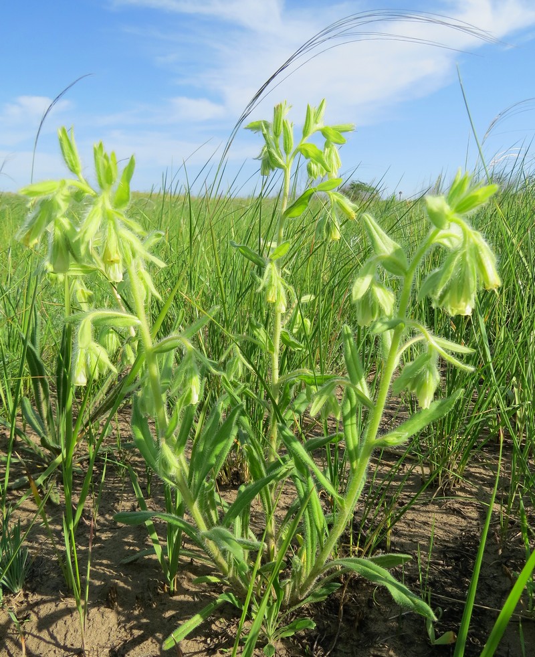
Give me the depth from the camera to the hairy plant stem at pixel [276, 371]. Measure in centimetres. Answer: 35.5 centimetres
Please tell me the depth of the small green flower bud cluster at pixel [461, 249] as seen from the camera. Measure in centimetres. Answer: 24.6 centimetres
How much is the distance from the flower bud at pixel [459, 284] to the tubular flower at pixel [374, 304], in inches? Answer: 1.4 inches
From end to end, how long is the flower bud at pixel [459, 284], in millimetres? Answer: 24 millimetres
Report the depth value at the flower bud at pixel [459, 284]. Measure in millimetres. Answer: 247 millimetres
